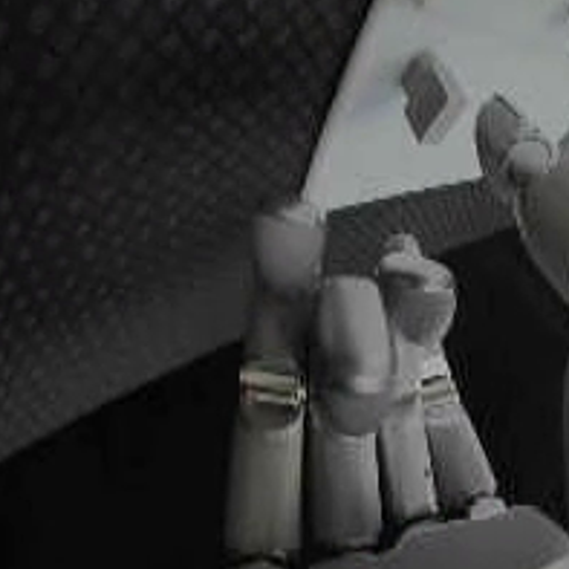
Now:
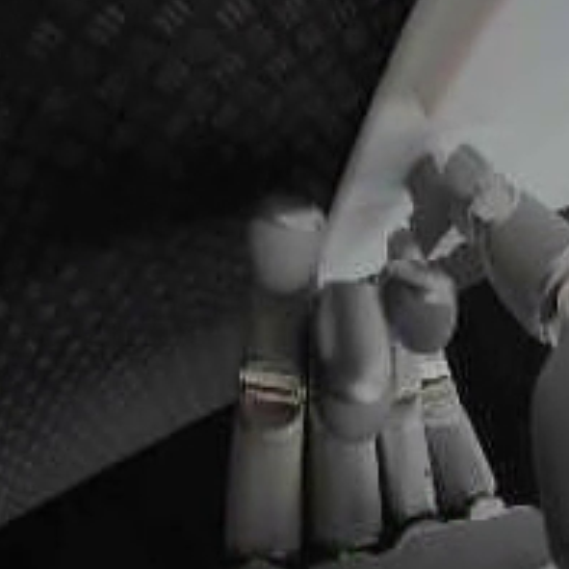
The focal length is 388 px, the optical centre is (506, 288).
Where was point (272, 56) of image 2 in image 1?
out of view
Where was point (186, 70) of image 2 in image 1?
out of view
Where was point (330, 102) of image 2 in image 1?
out of view
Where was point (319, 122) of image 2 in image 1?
[295, 18]
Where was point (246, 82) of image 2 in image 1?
out of view
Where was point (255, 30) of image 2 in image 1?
out of view
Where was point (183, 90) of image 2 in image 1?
out of view
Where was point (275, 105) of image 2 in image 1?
out of view
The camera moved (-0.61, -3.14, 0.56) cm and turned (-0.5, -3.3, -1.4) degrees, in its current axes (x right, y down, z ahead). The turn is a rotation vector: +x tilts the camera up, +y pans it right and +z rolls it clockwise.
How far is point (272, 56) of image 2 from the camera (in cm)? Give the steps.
In image 1: out of view, so can't triangulate
Depth by eye ≈ 6.8 cm
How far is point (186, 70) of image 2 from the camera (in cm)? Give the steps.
In image 1: out of view, so can't triangulate
Depth by eye ≈ 5.5 cm
